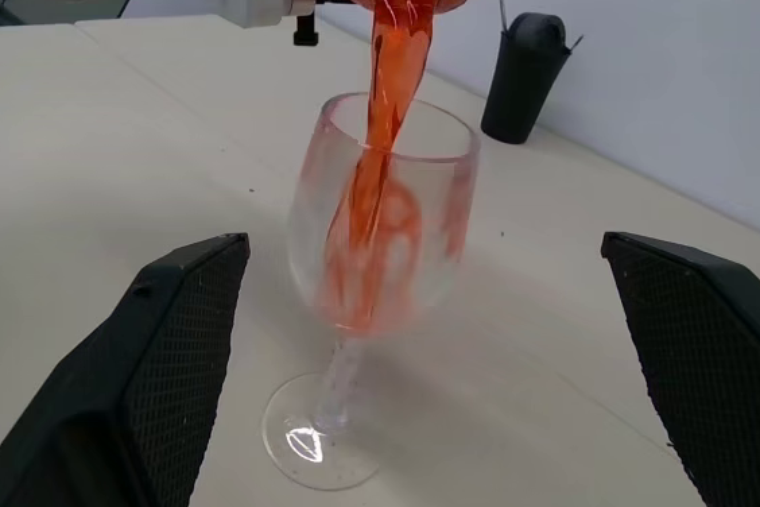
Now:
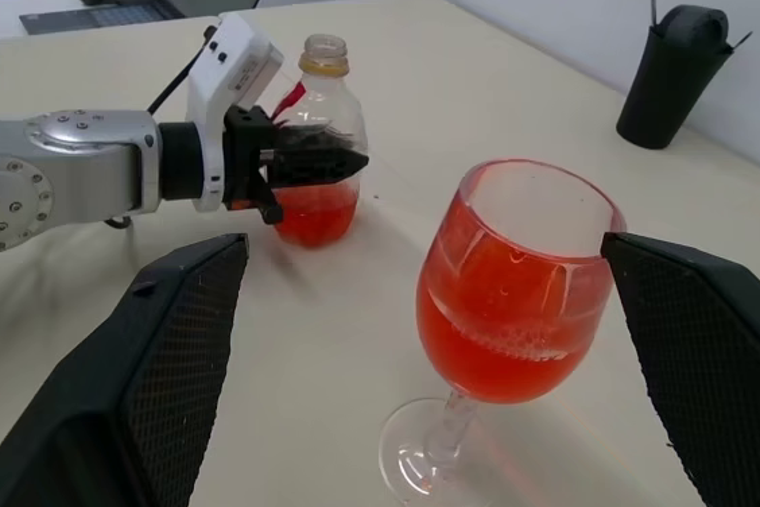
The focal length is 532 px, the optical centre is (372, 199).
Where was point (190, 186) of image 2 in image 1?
moved
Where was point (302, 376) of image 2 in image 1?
hidden
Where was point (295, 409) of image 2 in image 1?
hidden
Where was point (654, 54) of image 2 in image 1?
[506, 55]
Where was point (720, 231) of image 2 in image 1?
[573, 209]
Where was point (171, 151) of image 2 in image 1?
moved
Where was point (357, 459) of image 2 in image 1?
[240, 438]
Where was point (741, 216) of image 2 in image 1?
[590, 197]
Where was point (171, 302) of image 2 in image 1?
on the gripper
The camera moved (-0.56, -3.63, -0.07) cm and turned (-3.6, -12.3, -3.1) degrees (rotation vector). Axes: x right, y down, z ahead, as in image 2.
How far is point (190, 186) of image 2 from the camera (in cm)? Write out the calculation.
Match in image 1: it moved, so can't triangulate
Depth by eye: about 31.2 cm
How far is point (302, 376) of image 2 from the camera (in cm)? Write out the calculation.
Match in image 1: hidden, so can't triangulate
Depth by eye: about 30.7 cm
